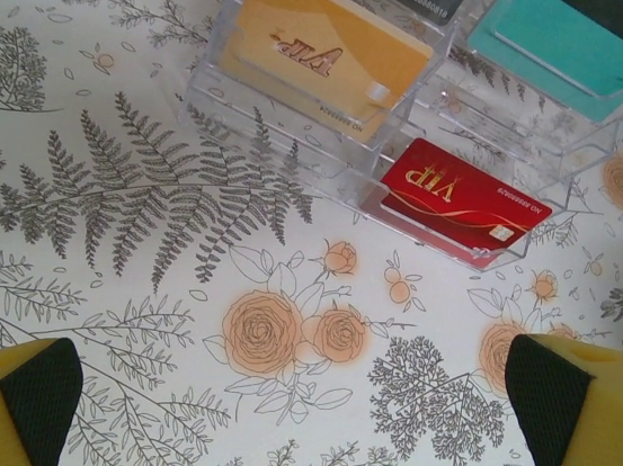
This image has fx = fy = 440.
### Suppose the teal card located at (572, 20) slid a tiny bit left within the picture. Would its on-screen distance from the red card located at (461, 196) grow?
no

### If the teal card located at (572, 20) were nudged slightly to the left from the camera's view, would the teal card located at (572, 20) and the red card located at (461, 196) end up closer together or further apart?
closer together

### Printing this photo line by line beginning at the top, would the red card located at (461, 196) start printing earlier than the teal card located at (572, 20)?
no

